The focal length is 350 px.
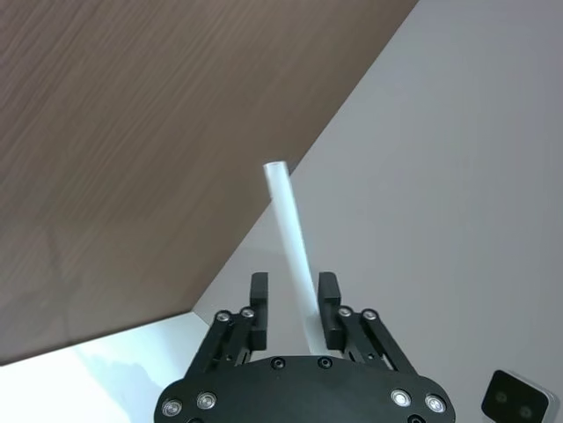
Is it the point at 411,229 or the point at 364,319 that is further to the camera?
the point at 411,229

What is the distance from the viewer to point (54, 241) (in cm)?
33.7

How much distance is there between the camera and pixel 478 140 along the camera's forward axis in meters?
0.633

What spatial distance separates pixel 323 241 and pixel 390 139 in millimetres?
244

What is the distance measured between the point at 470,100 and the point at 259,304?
65.7 cm

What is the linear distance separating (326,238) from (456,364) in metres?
0.317

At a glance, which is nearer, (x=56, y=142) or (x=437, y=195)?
(x=56, y=142)

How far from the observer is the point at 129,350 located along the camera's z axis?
54.7 centimetres

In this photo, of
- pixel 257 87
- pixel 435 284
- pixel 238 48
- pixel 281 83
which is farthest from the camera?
pixel 435 284

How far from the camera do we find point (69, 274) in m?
0.385

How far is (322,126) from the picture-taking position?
721mm

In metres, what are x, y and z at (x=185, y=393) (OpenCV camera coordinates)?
(-0.036, 0.067, 0.128)

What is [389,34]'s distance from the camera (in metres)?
0.706

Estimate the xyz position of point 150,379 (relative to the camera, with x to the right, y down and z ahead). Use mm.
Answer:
(-198, 253, 523)

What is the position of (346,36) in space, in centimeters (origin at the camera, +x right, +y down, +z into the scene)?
(10.6, -28.7, 56.0)

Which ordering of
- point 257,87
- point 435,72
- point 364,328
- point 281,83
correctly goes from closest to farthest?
1. point 364,328
2. point 257,87
3. point 281,83
4. point 435,72

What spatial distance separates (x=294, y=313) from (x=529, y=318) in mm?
409

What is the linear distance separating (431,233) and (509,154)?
0.195 m

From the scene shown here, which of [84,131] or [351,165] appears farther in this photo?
[351,165]

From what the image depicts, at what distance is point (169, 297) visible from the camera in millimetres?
651

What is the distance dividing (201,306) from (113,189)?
486 mm

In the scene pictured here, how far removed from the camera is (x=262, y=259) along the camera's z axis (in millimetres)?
745

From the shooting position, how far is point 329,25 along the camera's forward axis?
0.499m
